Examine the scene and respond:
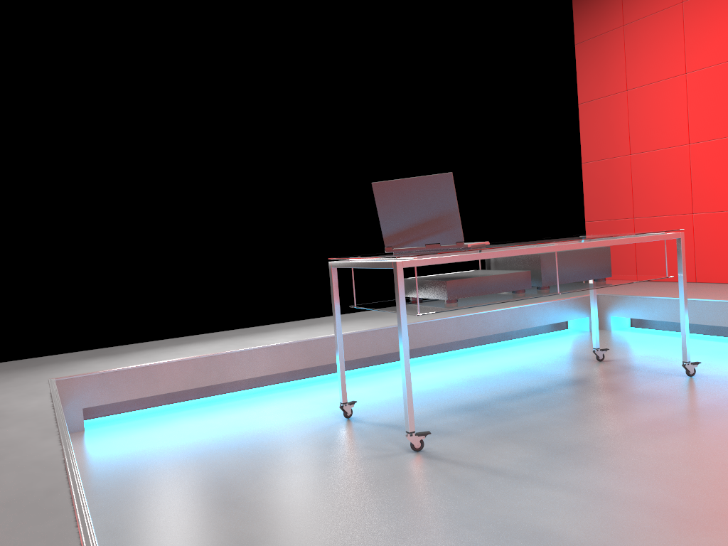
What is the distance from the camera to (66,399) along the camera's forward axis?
2.80 m

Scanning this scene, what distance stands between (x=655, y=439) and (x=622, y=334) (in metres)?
2.11

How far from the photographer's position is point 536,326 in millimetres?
4108

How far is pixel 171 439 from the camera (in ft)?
8.49

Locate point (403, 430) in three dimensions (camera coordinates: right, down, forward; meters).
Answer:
(0.15, 0.62, 2.47)

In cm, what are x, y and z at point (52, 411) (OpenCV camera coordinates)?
(-108, 48, 218)

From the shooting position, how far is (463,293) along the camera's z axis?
2.49m

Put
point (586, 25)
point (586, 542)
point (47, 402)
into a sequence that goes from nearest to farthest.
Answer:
point (586, 542) → point (47, 402) → point (586, 25)

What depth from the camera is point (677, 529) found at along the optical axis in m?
1.53

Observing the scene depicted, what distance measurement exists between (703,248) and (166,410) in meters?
3.78

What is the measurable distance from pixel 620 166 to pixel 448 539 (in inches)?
166

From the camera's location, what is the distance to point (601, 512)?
1.65 m

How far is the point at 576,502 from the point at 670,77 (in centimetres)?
391

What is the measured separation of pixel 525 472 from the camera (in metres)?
1.96

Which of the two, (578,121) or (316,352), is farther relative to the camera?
(578,121)

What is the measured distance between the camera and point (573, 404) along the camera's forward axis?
2.64 m

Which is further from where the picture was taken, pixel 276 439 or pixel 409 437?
pixel 276 439

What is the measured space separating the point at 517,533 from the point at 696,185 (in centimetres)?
377

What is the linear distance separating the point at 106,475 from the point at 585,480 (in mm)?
1602

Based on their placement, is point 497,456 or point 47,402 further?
point 47,402

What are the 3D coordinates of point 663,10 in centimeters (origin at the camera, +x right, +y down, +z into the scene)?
(219, -192, 460)

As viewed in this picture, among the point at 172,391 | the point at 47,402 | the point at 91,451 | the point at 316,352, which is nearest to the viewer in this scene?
the point at 47,402

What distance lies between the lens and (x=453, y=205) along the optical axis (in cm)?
231
